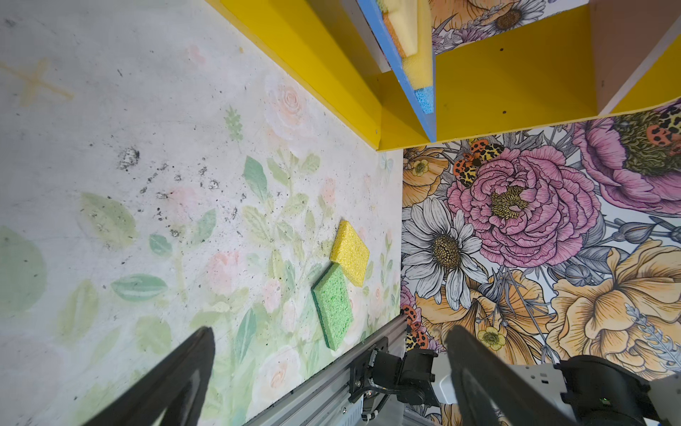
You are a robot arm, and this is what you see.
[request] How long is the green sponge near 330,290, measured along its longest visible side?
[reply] 0.122 m.
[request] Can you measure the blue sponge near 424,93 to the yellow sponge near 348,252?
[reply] 0.281 m.
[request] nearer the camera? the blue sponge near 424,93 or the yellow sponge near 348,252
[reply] The blue sponge.
